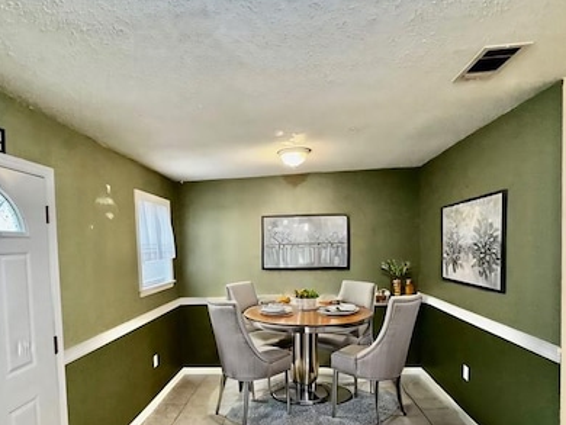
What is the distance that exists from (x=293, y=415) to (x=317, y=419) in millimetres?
206

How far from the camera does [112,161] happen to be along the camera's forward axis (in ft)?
9.74

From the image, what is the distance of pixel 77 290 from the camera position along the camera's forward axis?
2293 mm

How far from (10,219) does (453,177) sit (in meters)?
3.28

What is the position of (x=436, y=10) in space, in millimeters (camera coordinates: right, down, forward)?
(499, -658, 1448)

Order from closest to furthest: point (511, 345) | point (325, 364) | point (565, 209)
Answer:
1. point (565, 209)
2. point (511, 345)
3. point (325, 364)

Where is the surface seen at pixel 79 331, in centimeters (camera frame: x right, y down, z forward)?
(-131, 77, 226)

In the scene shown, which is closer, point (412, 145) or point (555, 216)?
point (555, 216)

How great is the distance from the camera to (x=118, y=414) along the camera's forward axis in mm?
2622

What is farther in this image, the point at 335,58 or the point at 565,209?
the point at 565,209

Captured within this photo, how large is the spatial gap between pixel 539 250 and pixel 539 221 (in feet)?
0.53

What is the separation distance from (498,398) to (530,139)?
1666 millimetres

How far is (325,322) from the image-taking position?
3084 millimetres

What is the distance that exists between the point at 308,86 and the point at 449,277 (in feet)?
7.69

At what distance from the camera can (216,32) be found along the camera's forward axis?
1.47 metres

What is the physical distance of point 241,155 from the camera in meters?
3.45

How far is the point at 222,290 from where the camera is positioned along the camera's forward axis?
175 inches

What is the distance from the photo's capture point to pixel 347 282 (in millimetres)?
4246

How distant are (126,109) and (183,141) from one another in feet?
2.38

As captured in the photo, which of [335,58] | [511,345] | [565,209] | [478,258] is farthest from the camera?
[478,258]

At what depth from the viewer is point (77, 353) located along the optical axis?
7.18ft

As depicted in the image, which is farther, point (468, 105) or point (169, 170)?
point (169, 170)

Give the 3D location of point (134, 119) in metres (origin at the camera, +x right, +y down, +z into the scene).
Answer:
(-0.92, -0.55, 2.34)
